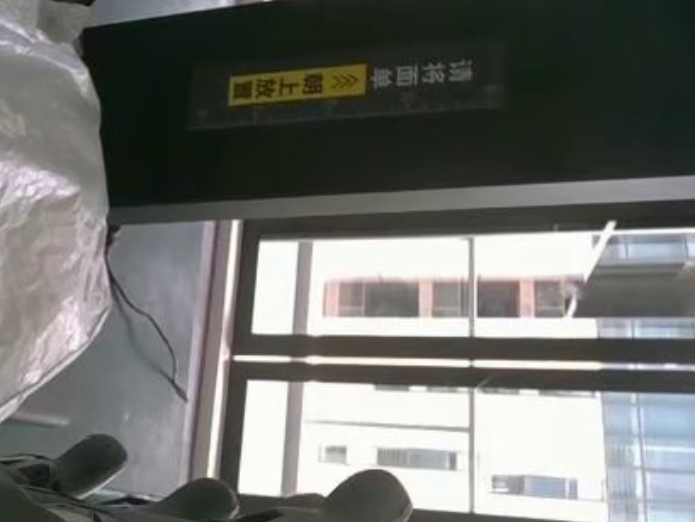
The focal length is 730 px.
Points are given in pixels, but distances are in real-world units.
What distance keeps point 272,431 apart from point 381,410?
17.52 inches

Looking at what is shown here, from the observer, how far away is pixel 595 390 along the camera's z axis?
9.165 ft

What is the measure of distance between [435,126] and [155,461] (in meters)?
0.45

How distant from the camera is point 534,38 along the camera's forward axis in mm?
472

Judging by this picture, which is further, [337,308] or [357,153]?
[337,308]

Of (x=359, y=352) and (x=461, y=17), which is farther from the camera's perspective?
(x=359, y=352)

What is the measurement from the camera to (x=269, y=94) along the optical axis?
1.601 ft

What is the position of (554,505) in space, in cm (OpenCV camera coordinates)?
(70.8, 85.8, 267.3)

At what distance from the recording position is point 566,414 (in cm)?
278.8

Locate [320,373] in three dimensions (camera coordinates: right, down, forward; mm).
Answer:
(-118, 458, 2993)

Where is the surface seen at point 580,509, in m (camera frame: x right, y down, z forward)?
(0.786, 0.859, 2.652)

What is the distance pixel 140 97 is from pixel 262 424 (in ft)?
8.54

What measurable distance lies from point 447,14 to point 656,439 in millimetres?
2531

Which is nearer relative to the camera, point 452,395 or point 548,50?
point 548,50

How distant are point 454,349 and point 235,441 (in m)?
0.94

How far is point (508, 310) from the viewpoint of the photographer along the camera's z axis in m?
2.98

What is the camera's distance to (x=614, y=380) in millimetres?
2793

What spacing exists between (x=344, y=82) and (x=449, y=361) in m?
2.54

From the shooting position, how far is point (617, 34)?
46.4cm

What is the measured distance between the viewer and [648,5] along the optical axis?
0.47m

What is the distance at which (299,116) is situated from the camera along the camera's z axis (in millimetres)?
482
